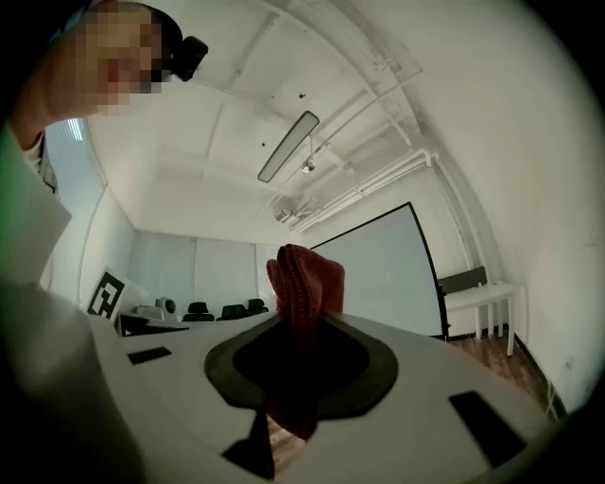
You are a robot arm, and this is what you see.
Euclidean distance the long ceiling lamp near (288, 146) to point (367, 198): 1.921 m
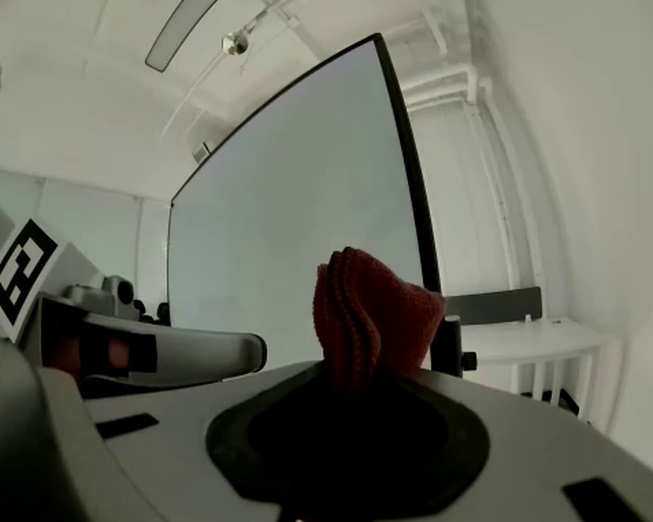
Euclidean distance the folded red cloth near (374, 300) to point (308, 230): 0.287 m
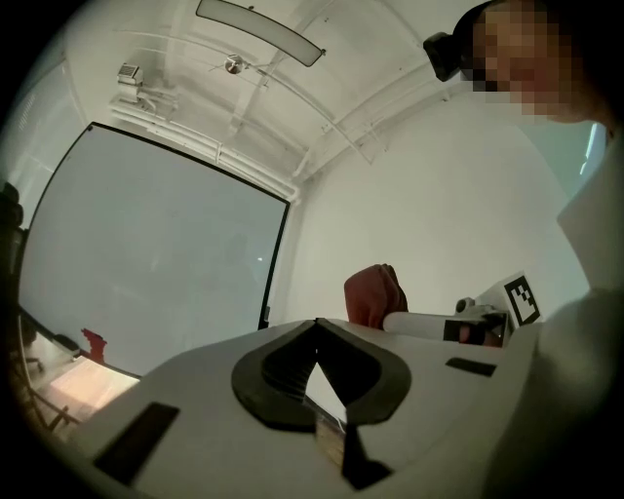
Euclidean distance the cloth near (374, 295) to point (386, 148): 2.230 m
